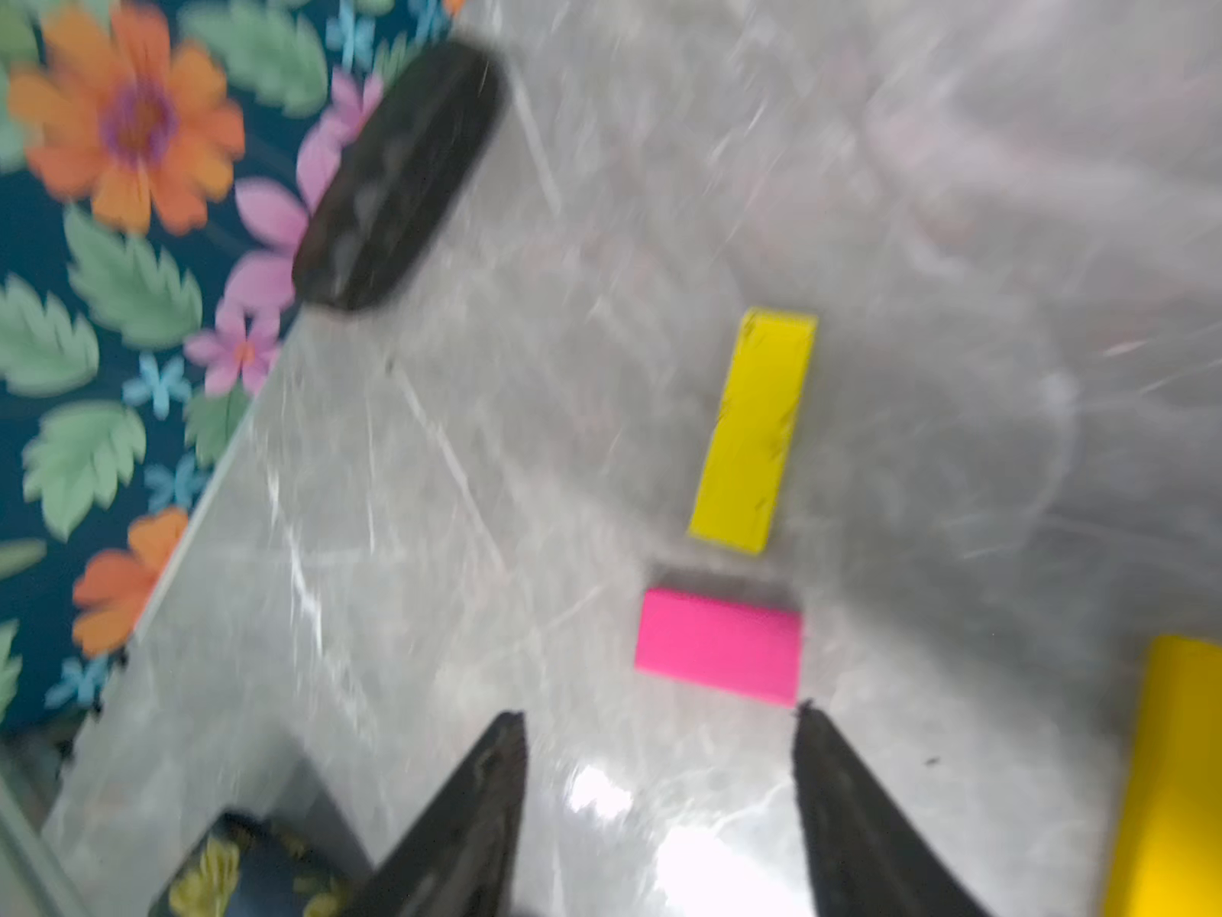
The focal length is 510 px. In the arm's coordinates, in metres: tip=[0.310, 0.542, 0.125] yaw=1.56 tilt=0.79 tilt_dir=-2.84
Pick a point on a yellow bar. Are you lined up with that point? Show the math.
Yellow bar: at (751, 434)
Going straight down, the gripper lands at: (720, 680)
Error right in the image ≈ 0.016 m
Error up in the image ≈ 0.082 m
Image right, in the arm's axes = (cos(yaw), sin(yaw)) = (cos(1.56), sin(1.56)) = (0.011, 1.000)
Image up, in the arm's axes = (-sin(yaw), cos(yaw)) = (-1.000, 0.011)
Move = error right × image right + error up × image up = 0.016 × (0.011, 1.000) + 0.082 × (-1.000, 0.011) = (-0.082, 0.017) m
Goal = tip + move = (0.310, 0.542) + (-0.082, 0.017) = (0.228, 0.559) m
Distance to move = √((-0.082)² + 0.017²) = 0.084 m
Lined up (within 0.02 m)? 0.084 ≥ 0.02, so no
